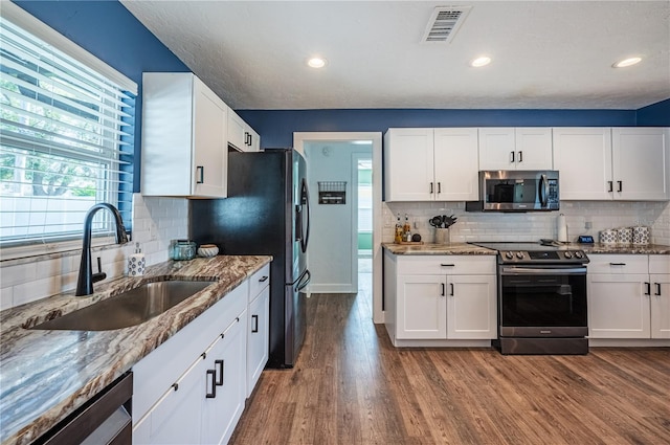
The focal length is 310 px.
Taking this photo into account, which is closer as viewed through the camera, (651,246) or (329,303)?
(651,246)

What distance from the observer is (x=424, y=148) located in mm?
3143

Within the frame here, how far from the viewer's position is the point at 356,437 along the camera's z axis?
1695 millimetres

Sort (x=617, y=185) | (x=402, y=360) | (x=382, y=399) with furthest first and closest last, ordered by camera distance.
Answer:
(x=617, y=185), (x=402, y=360), (x=382, y=399)

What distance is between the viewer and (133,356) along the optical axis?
76 centimetres

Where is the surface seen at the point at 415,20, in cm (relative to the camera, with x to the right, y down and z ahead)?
(49, -123, 186)

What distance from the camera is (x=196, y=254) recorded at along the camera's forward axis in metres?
2.28

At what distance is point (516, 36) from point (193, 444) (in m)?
2.84

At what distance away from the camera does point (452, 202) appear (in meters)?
3.41

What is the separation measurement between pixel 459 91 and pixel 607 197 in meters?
1.89

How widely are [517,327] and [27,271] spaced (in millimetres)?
3287

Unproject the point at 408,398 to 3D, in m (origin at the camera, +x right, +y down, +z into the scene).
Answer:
(0.50, 1.18, 2.05)

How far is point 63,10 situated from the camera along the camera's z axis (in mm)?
1355

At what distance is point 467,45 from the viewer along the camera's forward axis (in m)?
2.14

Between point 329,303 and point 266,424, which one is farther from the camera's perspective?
point 329,303

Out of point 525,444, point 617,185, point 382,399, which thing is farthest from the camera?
point 617,185

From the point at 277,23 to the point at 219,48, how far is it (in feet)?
1.84

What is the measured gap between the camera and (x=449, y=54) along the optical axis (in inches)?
89.3

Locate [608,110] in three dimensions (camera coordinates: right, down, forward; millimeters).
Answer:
(3095, -1266, 3453)

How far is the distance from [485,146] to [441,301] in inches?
64.6

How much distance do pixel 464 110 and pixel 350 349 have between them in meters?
2.84

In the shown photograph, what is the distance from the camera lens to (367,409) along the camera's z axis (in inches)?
76.0

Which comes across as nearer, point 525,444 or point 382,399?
point 525,444
